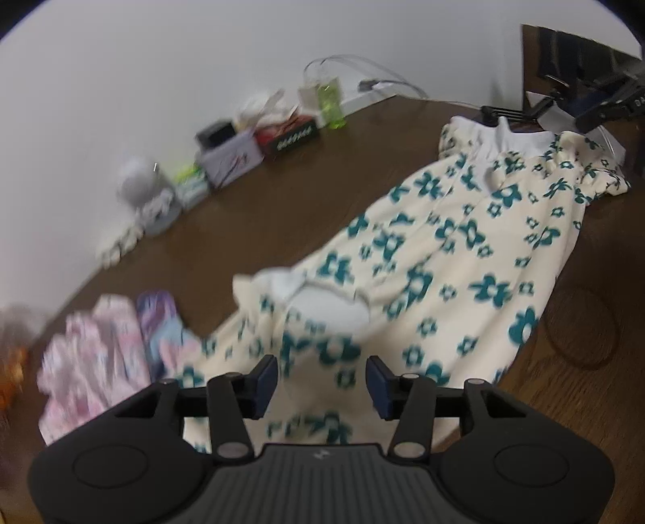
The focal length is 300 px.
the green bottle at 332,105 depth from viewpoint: 44 cm.
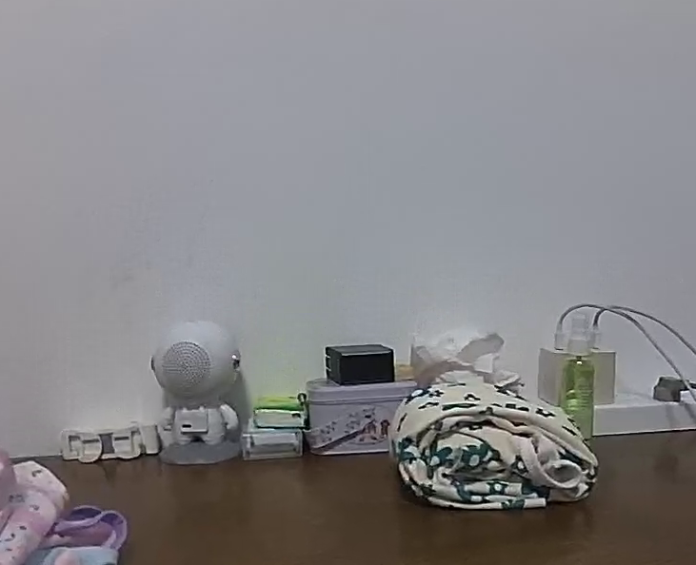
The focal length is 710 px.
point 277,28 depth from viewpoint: 70 cm.
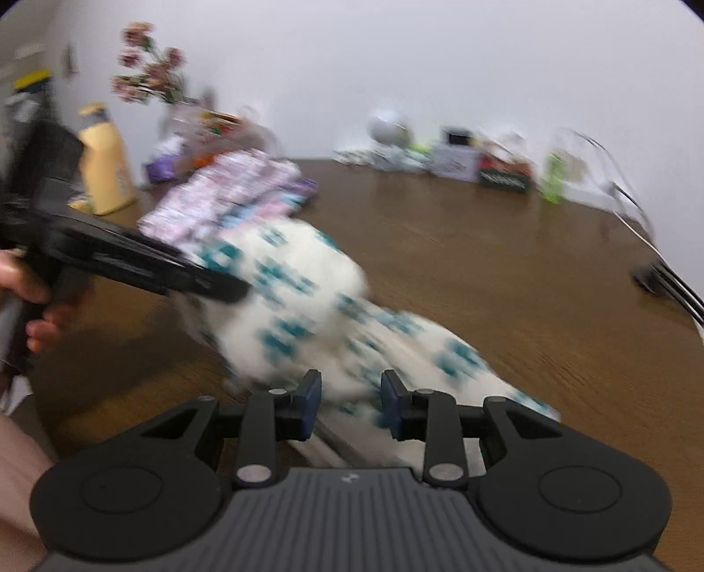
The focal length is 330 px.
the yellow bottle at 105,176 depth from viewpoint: 60 cm.
